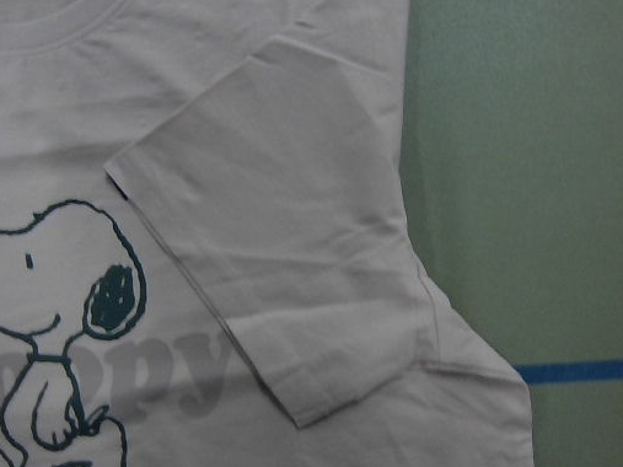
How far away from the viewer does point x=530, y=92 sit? ~0.286 metres
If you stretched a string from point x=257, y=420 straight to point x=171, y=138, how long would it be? ~0.153 metres
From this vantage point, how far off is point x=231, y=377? ~0.287 metres
